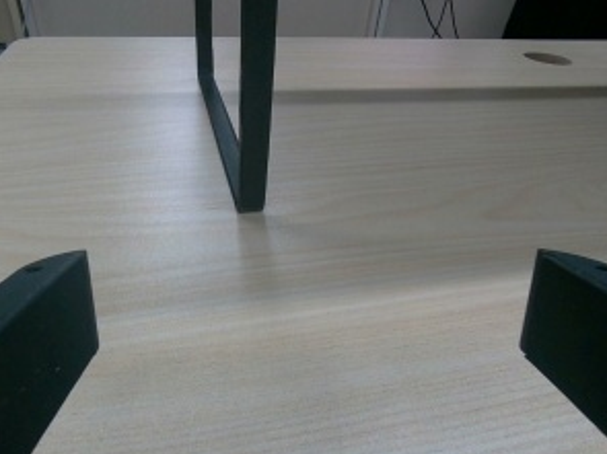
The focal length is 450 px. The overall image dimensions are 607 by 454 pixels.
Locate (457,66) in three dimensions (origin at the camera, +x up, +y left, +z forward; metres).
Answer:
(0.186, -0.177, 0.533)

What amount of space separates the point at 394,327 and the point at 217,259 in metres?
0.087

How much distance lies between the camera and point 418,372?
174 mm

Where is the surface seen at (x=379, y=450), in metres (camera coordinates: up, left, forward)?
(-0.073, -0.024, 0.147)

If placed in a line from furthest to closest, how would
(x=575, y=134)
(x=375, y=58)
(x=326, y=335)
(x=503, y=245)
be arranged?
(x=375, y=58)
(x=575, y=134)
(x=503, y=245)
(x=326, y=335)

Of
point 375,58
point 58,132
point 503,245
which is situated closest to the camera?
point 503,245

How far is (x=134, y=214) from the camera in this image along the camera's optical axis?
0.235 meters

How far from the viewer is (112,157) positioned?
0.929 feet

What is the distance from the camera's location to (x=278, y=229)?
23.9 cm

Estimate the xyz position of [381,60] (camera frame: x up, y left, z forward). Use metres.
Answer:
(0.193, -0.089, 0.529)

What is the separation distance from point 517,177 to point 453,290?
0.463ft

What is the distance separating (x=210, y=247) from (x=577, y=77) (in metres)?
0.516

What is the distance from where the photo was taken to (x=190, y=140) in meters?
0.312

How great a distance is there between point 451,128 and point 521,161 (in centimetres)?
6.3

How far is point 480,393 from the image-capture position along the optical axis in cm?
17.0

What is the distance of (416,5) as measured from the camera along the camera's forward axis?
162.4 cm

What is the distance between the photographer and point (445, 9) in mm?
1660

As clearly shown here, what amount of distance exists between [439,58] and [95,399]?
0.544 meters

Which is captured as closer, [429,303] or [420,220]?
[429,303]

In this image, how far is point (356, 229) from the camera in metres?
0.247

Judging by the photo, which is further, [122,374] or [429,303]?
[429,303]

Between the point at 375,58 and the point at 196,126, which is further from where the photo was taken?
the point at 375,58

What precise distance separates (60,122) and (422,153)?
0.268m
